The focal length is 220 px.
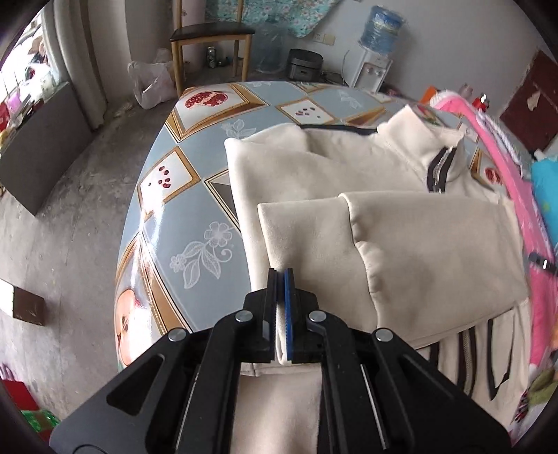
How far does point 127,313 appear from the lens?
0.136 metres

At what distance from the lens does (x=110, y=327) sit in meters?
0.464

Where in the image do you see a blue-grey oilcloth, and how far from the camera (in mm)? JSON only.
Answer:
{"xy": [181, 224], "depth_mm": 168}

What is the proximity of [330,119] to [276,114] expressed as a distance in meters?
0.077

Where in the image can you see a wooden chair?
(209, 38)

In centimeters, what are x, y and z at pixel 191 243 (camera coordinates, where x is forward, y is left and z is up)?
(16.1, 7.1, -1.7)

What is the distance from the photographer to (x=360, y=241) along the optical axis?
16.5 cm

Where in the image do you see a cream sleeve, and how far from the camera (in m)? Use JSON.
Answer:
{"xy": [307, 241], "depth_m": 0.156}

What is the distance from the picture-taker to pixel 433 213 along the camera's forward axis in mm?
196

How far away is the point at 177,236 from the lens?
6.39 inches

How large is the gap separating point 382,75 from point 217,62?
1.300 meters

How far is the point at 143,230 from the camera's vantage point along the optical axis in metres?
0.168

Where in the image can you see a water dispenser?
(375,52)

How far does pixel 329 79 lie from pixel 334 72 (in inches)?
6.94

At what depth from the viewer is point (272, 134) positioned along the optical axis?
21.2 cm

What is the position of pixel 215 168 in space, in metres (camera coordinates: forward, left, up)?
(0.199, 0.064, 0.053)

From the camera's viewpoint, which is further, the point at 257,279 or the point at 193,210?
the point at 193,210

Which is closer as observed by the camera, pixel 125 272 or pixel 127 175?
pixel 125 272

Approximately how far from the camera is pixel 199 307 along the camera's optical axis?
0.139m

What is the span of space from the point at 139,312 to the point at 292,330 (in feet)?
0.444

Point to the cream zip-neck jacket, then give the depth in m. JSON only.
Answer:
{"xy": [436, 238], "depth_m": 0.184}
